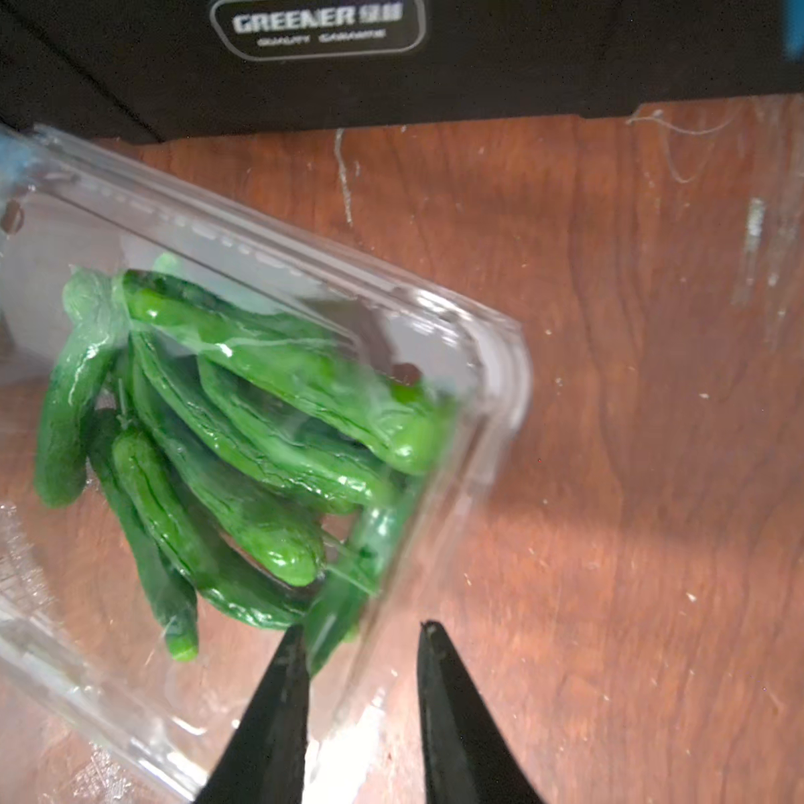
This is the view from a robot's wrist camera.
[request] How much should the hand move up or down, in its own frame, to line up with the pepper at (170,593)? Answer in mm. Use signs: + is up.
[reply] -30
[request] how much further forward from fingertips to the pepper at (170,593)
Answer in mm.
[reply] 41
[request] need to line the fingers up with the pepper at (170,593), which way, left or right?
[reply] left
